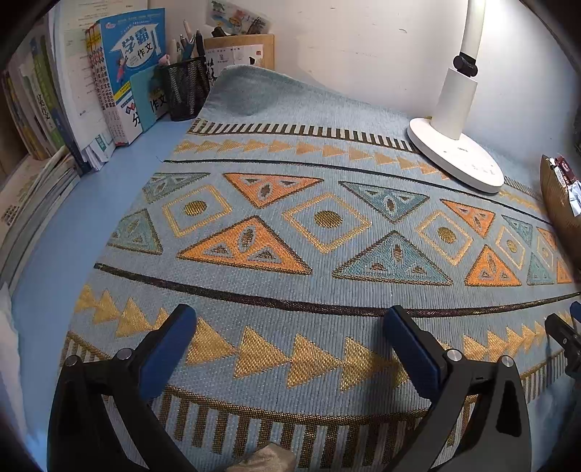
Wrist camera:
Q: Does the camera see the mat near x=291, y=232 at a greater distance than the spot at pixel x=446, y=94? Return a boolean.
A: False
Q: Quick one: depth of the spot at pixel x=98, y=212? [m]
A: 0.165 metres from the camera.
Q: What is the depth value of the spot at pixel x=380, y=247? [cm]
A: About 14.0 centimetres from the camera.
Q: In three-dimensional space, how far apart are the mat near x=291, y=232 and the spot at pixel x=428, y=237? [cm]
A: Approximately 10.4 centimetres.
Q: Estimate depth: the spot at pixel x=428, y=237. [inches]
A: Estimated at 5.7 inches.
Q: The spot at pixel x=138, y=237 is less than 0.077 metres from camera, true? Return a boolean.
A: False
